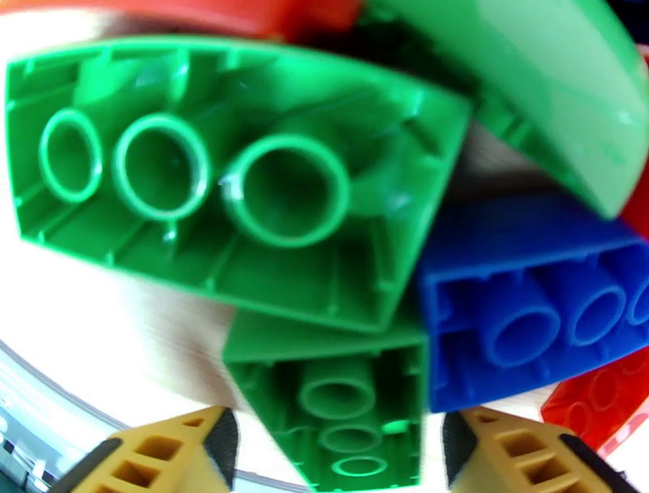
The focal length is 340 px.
The distance between the camera and point [128, 294] comes out to 0.073 meters.
Point [586, 383] has a depth from the camera of 0.077 meters.
Seen from the camera, the green brick at [349, 397] lies at a depth of 0.056 meters.
The distance of point [58, 304] from the green brick at [349, 397] is about 0.092 meters.
Comparing point [565, 351] and point [58, 304], the more distant object is point [58, 304].
The distance between the camera and point [114, 322] comes out to 0.078 meters.
Relative to the camera, point [363, 473] sits at a depth of 0.072 meters.
